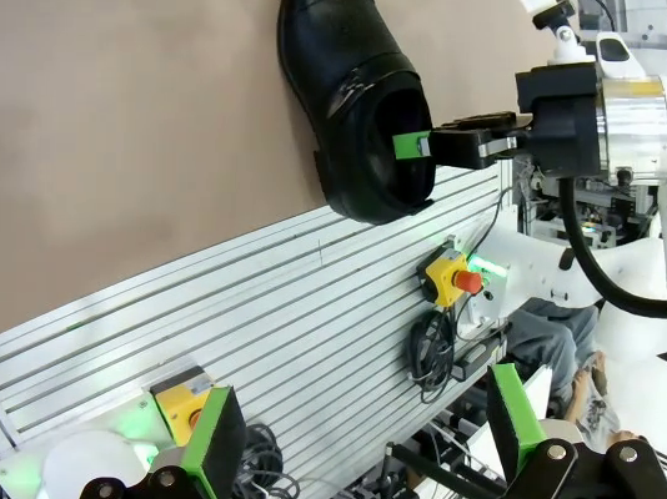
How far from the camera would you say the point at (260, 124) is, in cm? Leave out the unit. 38.9
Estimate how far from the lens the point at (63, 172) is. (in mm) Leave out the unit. 292
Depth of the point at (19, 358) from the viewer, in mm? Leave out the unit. 407
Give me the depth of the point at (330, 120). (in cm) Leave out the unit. 36.4
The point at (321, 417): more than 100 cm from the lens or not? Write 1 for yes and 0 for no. 0
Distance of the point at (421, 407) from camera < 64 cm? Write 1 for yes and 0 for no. 0
